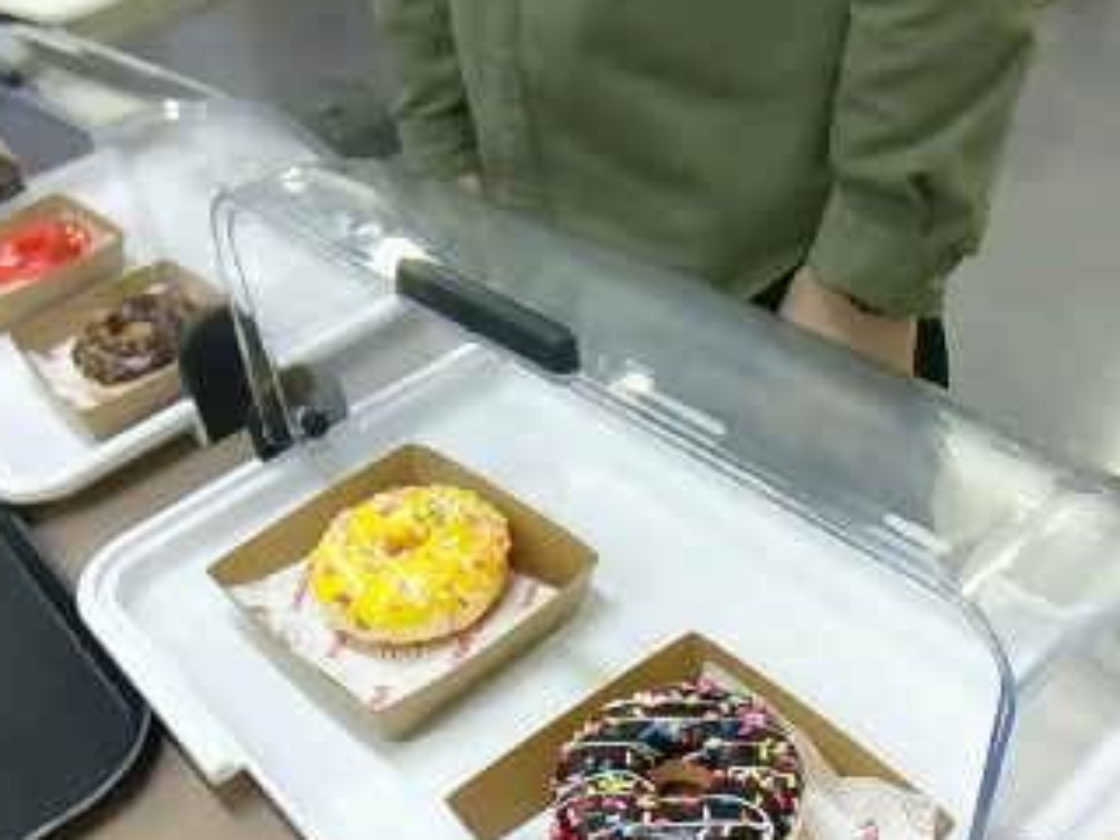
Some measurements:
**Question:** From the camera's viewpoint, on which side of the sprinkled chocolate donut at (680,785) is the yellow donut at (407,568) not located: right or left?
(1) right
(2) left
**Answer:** (1) right

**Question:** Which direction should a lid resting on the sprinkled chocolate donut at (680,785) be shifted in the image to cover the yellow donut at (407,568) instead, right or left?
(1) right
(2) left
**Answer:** (2) left

